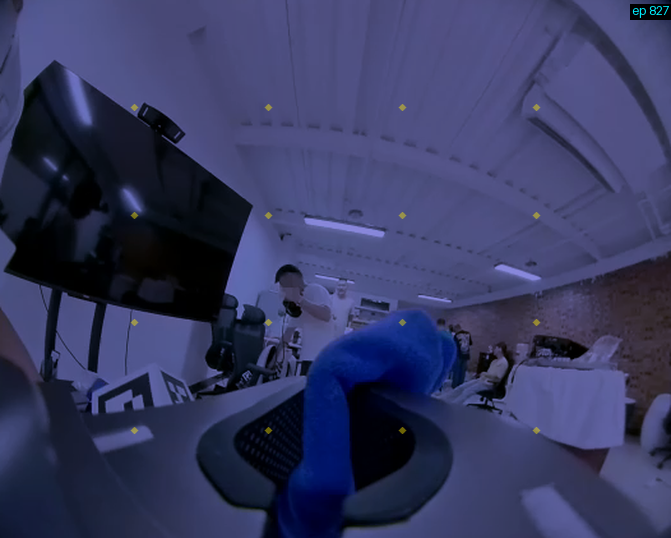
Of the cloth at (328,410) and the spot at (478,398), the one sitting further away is the spot at (478,398).
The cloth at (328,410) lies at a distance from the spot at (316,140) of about 7.1 ft.
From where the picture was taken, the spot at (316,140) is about 5.7 ft away.
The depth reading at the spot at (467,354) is 11.7 ft.
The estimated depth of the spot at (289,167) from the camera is 7.7 ft.
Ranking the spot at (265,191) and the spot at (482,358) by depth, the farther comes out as the spot at (482,358).
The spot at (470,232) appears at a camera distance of 9.1 ft.
